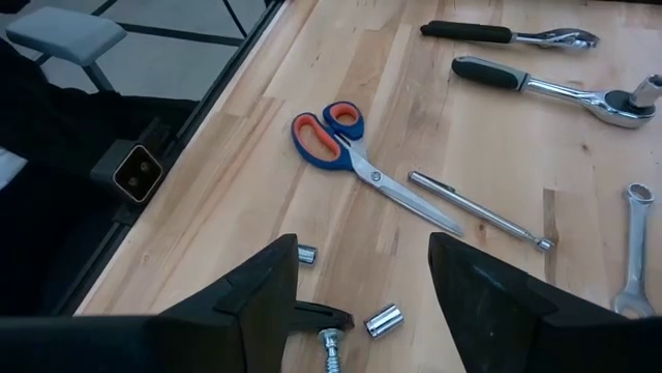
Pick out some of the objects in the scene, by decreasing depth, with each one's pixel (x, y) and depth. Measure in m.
gray stool: [81, 39]; 0.531 m
blue orange scissors: [343, 133]; 0.348 m
silver telescopic magnet pen: [448, 193]; 0.302 m
silver socket: [389, 317]; 0.243 m

